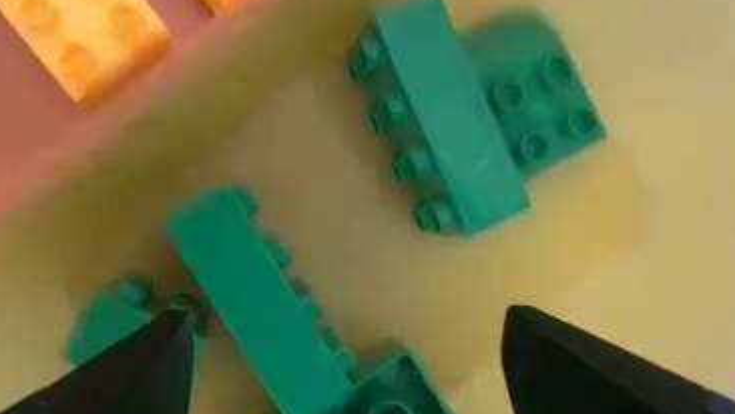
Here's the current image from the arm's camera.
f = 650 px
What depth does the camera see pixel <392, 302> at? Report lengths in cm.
20.1 centimetres.
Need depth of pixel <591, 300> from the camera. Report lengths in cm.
I'd say 21.6 centimetres.
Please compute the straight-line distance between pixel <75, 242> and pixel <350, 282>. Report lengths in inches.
3.2 inches
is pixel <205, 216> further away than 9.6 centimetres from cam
Yes
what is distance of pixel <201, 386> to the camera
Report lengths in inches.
It's about 7.3 inches away.
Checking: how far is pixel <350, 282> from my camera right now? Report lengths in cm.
Approximately 19.8 centimetres.
